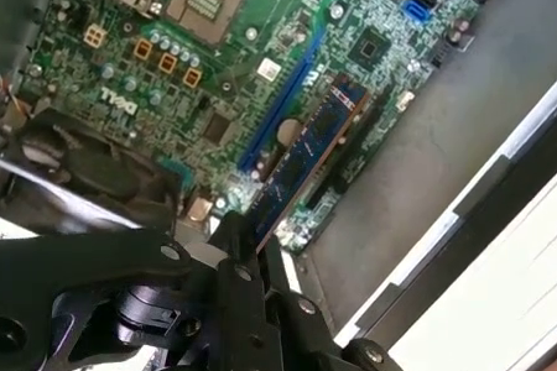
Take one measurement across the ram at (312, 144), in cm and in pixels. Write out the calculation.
Actual size ≈ 5.2 cm
Edges: (252, 234), (353, 84)
Size in the image = √((353 − 252)² + (234 − 84)²) = 181 px
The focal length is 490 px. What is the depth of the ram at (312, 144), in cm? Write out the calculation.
Distance from the camera = focal length × actual size ÷ size in the image = 490 × 5.2 ÷ 181 = 14.1 cm
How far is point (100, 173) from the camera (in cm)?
26.5
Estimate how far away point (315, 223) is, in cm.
39.6
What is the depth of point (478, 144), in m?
0.267
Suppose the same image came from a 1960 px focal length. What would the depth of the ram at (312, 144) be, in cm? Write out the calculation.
Distance from the camera = focal length × actual size ÷ size in the image = 1960 × 5.2 ÷ 181 = 56.3 cm
